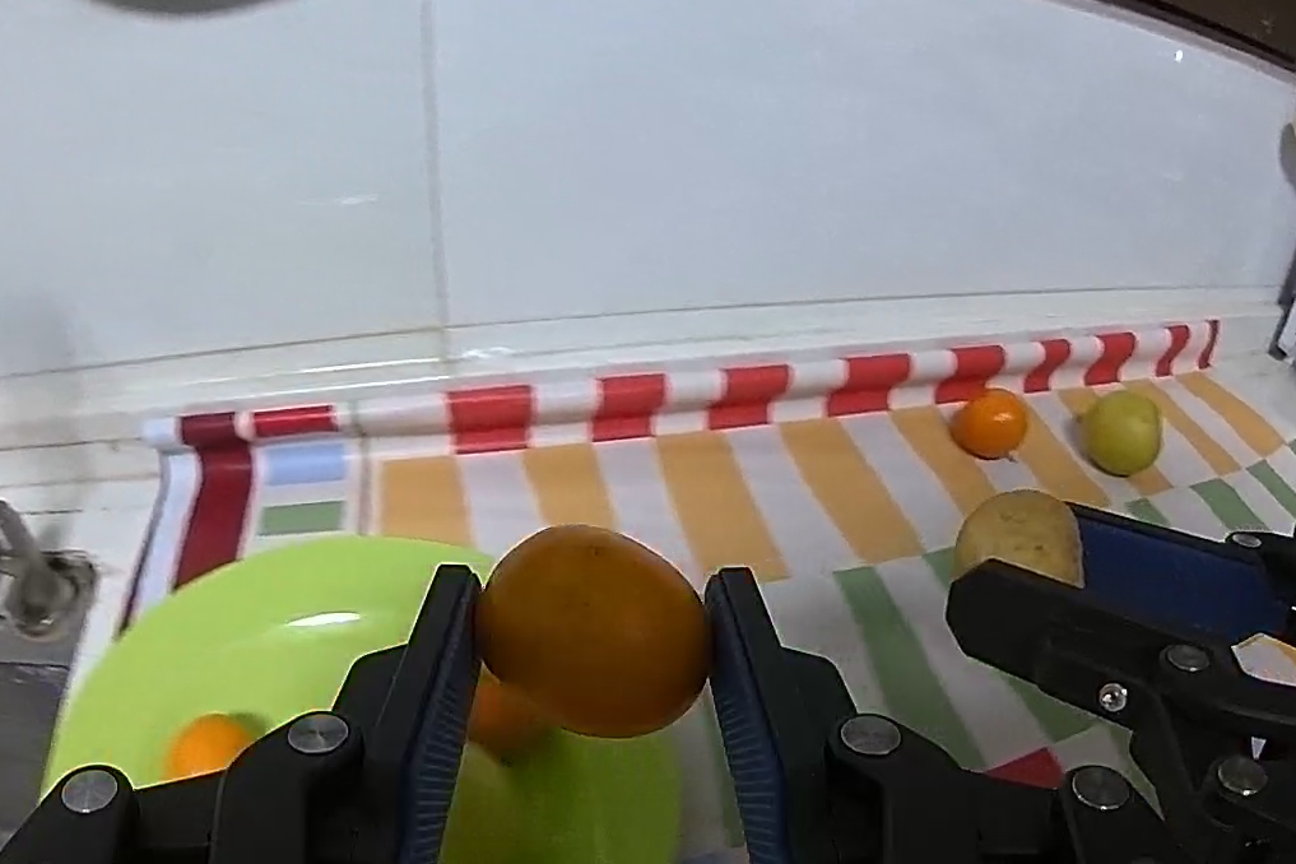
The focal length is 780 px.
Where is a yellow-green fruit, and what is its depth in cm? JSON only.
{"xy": [1122, 428], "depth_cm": 37.1}
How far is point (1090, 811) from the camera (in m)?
0.06
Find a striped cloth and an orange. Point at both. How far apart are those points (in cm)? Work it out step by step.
Striped cloth: at (795, 487), depth ≈ 38.1 cm
Orange: at (584, 618), depth ≈ 10.6 cm
Gap in the image plane ≈ 10.4 cm
Depth gap = 38.1 - 10.6 = 27.5 cm
Straight-line distance = √(gap in the image plane² + depth gap²) = √(10.4² + 27.5²) = 29.4 cm
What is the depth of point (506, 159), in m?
0.34
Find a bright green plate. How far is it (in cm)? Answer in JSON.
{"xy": [265, 636], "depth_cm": 28.0}
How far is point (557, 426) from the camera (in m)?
0.40
